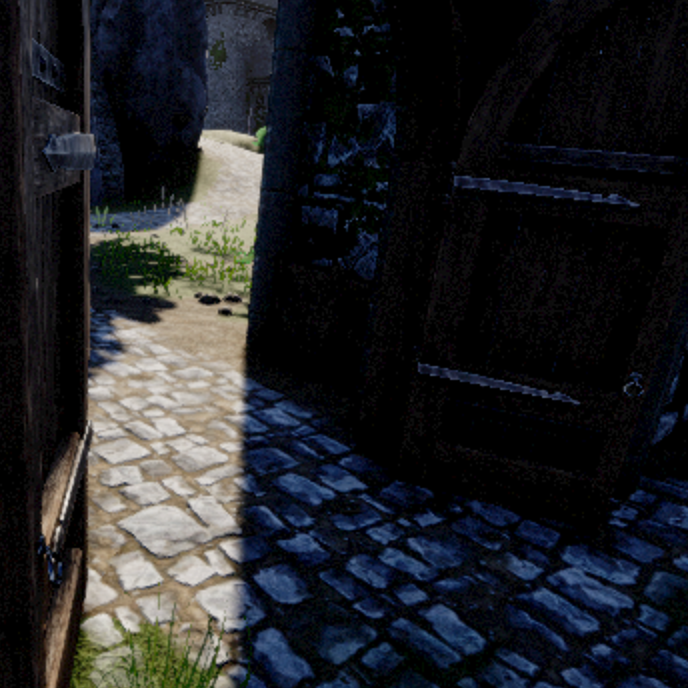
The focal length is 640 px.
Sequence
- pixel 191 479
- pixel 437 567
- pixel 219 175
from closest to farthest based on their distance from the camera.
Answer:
pixel 437 567 < pixel 191 479 < pixel 219 175

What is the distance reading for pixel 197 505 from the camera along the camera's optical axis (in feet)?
12.8

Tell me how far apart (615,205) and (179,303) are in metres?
6.66

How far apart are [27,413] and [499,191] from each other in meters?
3.29

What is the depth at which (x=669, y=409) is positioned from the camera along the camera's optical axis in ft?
18.5

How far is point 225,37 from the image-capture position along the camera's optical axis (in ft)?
191

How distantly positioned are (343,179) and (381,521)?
12.1 feet

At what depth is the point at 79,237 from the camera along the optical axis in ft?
7.56

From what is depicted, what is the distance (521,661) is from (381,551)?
0.98m

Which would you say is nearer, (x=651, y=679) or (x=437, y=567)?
(x=651, y=679)

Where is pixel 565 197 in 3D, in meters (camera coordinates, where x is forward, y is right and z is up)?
(3.97, 1.22, 0.82)

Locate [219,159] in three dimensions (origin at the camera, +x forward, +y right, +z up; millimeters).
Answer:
(29121, -5848, 8227)

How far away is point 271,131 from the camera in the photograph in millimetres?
6889

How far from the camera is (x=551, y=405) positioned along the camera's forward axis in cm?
426

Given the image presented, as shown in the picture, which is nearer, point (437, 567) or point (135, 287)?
point (437, 567)

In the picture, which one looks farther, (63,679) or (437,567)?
(437,567)

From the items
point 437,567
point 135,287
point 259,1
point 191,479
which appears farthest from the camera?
point 259,1

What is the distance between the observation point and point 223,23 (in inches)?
2287

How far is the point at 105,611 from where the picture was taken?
112 inches

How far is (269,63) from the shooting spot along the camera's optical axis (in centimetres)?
5852

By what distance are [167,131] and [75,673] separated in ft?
88.7

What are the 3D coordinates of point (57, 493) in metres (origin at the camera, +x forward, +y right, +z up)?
(2.02, -0.98, -0.51)

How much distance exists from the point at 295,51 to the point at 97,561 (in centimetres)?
540
